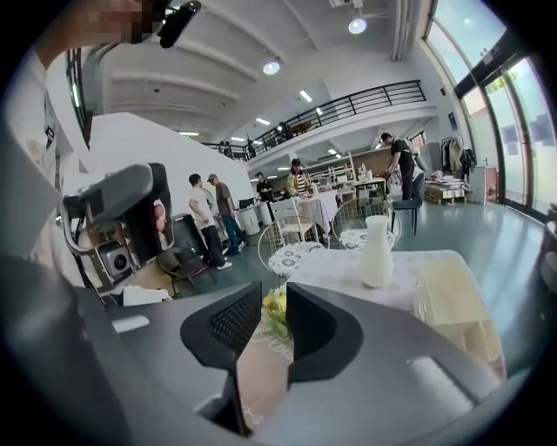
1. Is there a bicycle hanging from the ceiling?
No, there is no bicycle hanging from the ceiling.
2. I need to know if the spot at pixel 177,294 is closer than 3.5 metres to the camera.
yes
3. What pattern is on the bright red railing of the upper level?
The railing is black, not red.
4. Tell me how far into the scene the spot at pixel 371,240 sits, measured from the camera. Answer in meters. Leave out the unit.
0.31
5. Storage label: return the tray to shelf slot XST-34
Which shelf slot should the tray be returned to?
Slot XST-34
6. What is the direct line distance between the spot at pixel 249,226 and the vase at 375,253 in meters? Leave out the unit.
3.37
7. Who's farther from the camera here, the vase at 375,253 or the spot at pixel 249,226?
spot at pixel 249,226
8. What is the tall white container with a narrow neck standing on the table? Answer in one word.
Vase
